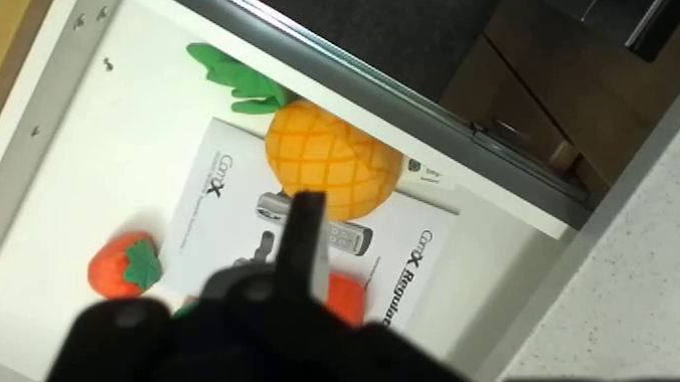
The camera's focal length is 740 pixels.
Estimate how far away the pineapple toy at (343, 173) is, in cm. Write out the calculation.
True span ≈ 9.6 cm
Opposite edges: (269, 131), (387, 198)
Span in the image = √((387 - 269)² + (198 - 131)²) = 136 px
Depth = focal length · true span / span in the image = 740 · 9.6 / 136 = 52.2 cm
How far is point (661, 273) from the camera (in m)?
0.438
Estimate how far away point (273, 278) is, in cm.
11.9
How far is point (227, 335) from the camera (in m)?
0.111
